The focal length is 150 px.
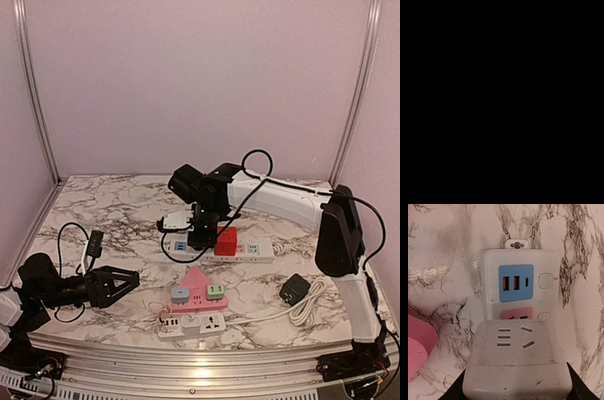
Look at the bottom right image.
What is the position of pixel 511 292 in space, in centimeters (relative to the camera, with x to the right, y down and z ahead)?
(0.5, -0.9, 13.4)

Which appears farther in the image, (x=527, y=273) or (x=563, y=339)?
(x=563, y=339)

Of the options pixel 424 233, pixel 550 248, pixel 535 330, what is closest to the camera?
pixel 535 330

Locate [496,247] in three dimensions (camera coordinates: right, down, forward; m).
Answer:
(-0.010, -0.057, 0.147)

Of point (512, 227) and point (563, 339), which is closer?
point (512, 227)

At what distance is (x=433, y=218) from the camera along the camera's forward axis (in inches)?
4.64

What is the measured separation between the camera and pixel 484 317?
16.6cm

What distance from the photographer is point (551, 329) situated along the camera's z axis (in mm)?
92

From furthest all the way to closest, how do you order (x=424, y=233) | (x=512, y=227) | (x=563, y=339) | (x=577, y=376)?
1. (x=563, y=339)
2. (x=512, y=227)
3. (x=424, y=233)
4. (x=577, y=376)

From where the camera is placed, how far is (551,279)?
0.143 meters

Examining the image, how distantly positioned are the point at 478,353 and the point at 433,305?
0.096 metres

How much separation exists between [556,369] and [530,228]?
14.6 centimetres

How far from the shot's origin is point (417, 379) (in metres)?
0.163

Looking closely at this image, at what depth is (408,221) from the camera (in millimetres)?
110

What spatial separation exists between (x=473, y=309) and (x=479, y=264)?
0.050 meters

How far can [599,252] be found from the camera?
0.627 ft

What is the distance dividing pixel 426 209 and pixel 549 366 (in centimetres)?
16.8

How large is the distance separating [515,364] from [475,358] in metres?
0.021

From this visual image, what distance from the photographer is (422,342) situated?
10.4cm

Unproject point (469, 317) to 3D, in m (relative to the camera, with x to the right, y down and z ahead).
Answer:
(-0.041, 0.018, 0.161)

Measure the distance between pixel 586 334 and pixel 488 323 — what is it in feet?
0.704

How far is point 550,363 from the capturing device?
2.70 inches

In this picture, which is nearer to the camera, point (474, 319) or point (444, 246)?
point (444, 246)
